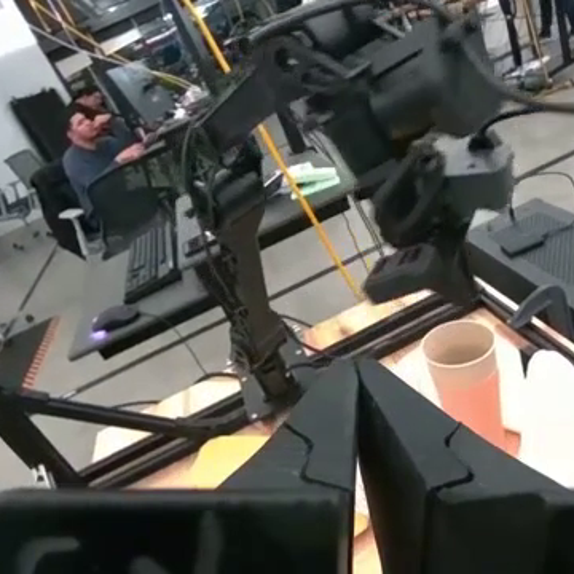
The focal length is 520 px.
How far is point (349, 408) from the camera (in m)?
0.081
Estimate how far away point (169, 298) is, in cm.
124.9
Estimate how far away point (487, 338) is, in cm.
57.8
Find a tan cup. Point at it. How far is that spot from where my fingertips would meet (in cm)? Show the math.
Where the fingertips would meet: at (362, 379), depth ≈ 10.9 cm
Tan cup: at (459, 343), depth ≈ 60.8 cm
Forward = object depth - fingertip depth = 60.8 - 10.9 = 49.9 cm
Right of the fingertips ≈ 16.3 cm
Down from the fingertips ≈ 4.3 cm
Total distance = √(forward² + right² + down²) = √(49.9² + 16.3² + 4.3²) = 52.7 cm
